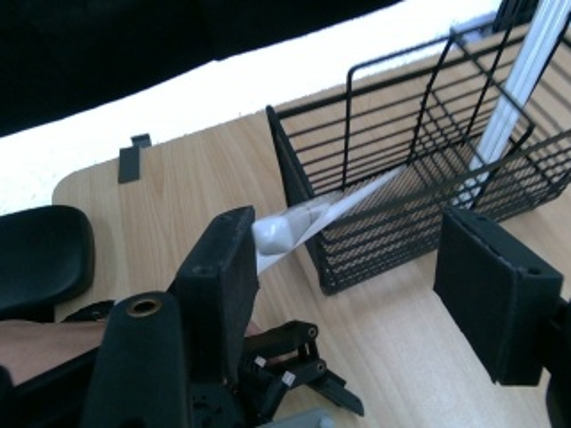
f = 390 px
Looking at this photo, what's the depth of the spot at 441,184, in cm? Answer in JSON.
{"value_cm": 18.8}
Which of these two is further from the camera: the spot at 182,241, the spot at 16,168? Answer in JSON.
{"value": "spot at 16,168"}
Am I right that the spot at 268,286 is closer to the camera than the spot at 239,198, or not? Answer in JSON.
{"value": true}
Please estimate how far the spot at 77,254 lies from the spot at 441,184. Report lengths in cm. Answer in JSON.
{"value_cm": 28.2}
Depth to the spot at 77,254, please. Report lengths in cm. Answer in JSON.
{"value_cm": 32.2}
